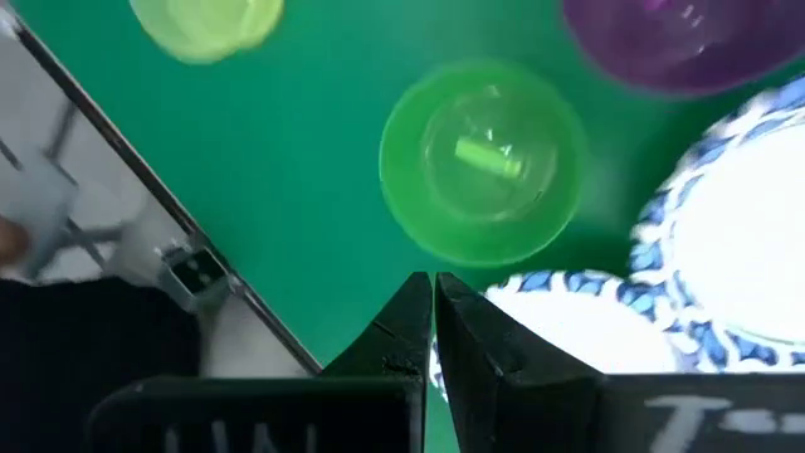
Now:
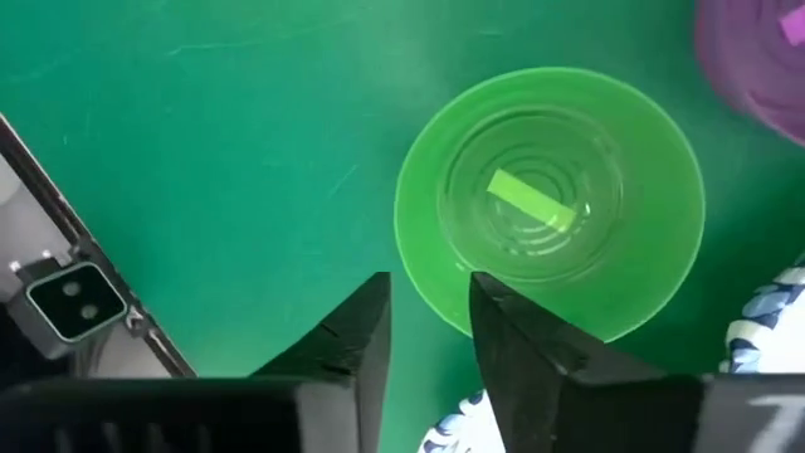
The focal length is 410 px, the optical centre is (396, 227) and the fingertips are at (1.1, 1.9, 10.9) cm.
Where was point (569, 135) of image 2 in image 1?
[505, 105]
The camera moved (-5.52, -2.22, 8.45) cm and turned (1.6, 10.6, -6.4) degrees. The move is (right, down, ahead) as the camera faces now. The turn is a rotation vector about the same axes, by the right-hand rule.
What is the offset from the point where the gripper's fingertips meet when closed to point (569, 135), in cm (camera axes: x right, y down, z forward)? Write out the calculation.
Match in image 1: (505, 105)
Lens distortion: small
Corrected for the turn = (505, 105) rotated by (-1.6, -10.6, 6.4) degrees = (438, 129)
Parallax in x = 438 − 569 = -131 px
Pixels from centre = 438 − 396 = 42 px
Depth = (focal length × move right − pixels from centre × move ahead) / parallax = (410 × (-5.52) − 42 × 8.45) / (-131) = (-2263.2 − 354.9) / (-131) = -2618.1 / (-131) = 20.0 cm
Right of the camera = (x − centre x) × depth / focal length = (569 − 396) × 20.0 / 410 = 8.4 cm
Down from the camera = (y − centre y) × depth / focal length = (135 − 227) × 20.0 / 410 = -4.5 cm
Offset = (right, down, depth) − fingertips = (8.4, -4.5, 20.0) − (1.1, 1.9, 10.9) = (7.3, -6.4, 9.1) cm
If I closed now, would that point be between the fingertips? no
